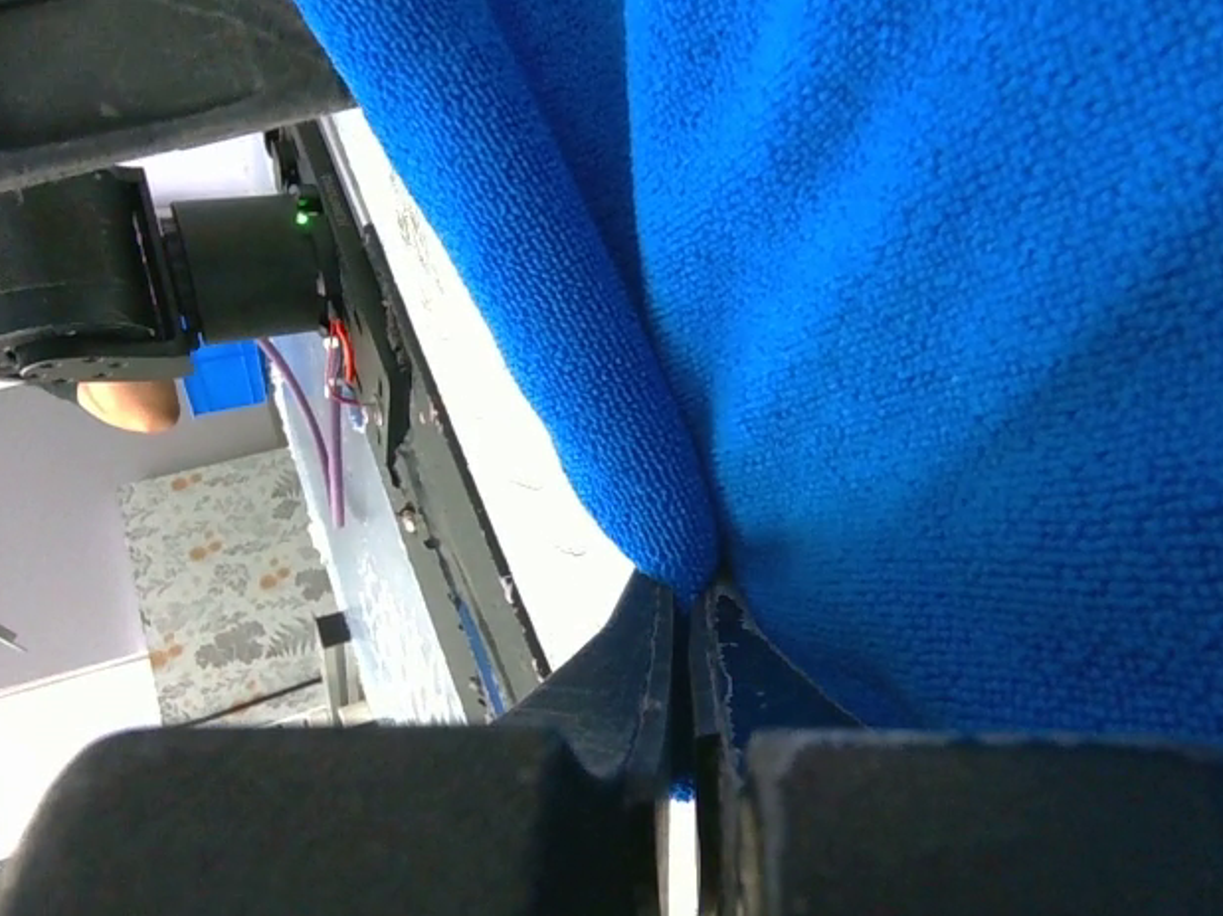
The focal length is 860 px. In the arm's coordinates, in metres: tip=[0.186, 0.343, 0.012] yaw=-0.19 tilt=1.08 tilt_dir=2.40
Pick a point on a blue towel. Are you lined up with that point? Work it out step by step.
Blue towel: at (996, 285)
Going straight down, the gripper lands at: (687, 569)
Gap right in the image ≈ 0.055 m
Gap up in the image ≈ 0.058 m
Image right, in the arm's axes = (cos(yaw), sin(yaw)) = (cos(-0.19), sin(-0.19)) = (0.982, -0.189)
Image up, in the arm's axes = (-sin(yaw), cos(yaw)) = (0.189, 0.982)
Move = gap right · image right + gap up · image up = 0.055 · (0.982, -0.189) + 0.058 · (0.189, 0.982) = (0.065, 0.047) m
New position = tip + move = (0.186, 0.343) + (0.065, 0.047) = (0.251, 0.390) m
Distance to move = √(0.065² + 0.047²) = 0.080 m
Lined up (within 0.02 m)? 0.080 ≥ 0.02, so no
